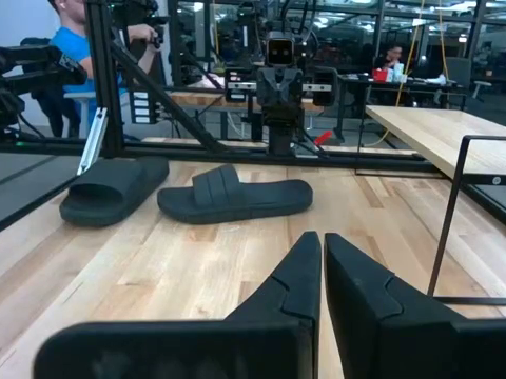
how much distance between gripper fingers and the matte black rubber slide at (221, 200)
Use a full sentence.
Measured at the fingertips, my distance to the matte black rubber slide at (221, 200) is 39.9 centimetres.

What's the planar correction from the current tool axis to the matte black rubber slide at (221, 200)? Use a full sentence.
To line the gripper up with the matte black rubber slide at (221, 200) in its own frame, it should move 11.8 centimetres left and 13.6 centimetres down.

